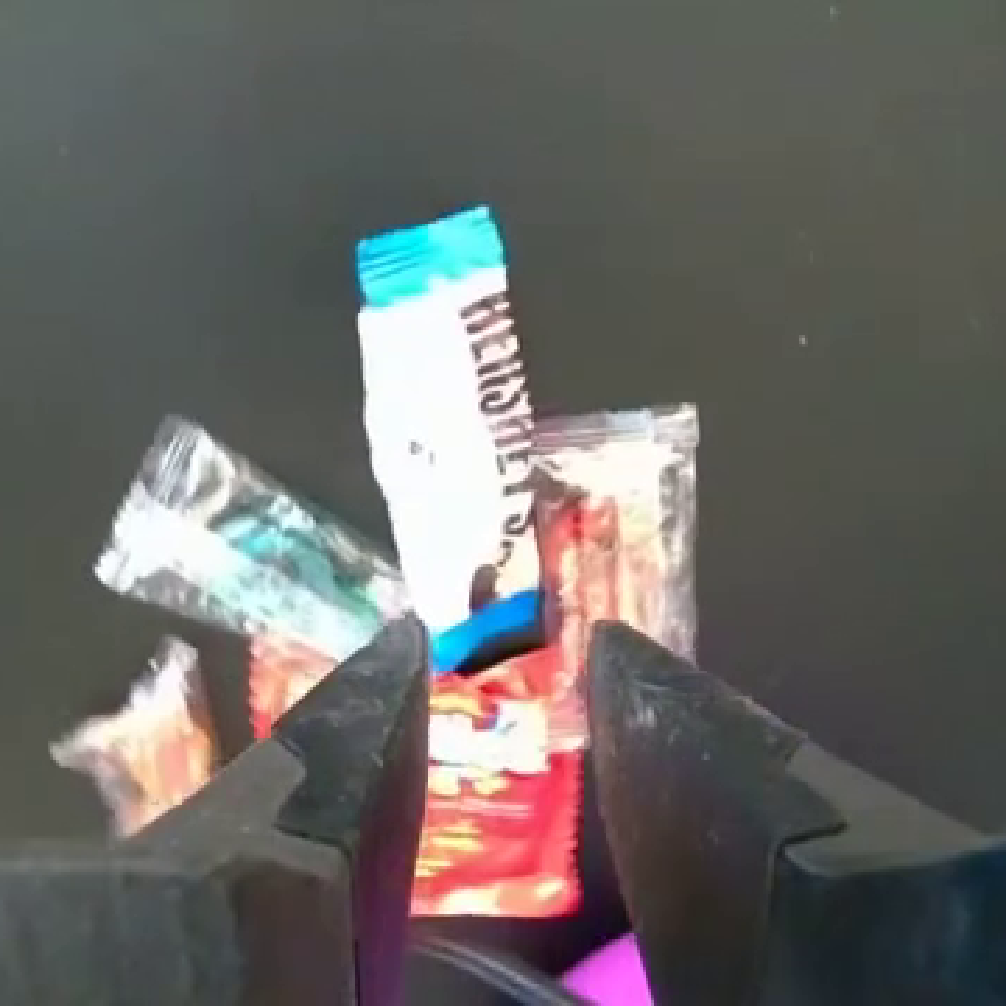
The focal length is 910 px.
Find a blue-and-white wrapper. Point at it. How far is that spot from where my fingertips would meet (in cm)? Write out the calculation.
Where the fingertips would meet: pixel (517, 669), depth ≈ 11.0 cm
Blue-and-white wrapper: pixel (442, 395), depth ≈ 18.3 cm
Forward = object depth - fingertip depth = 18.3 - 11.0 = 7.3 cm
Right of the fingertips ≈ -0.8 cm
Down from the fingertips ≈ -4.2 cm
Total distance = √(forward² + right² + down²) = √(7.3² + (-0.8)² + (-4.2)²) = 8.5 cm
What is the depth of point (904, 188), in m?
0.189
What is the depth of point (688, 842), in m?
0.076
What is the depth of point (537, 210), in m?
0.183
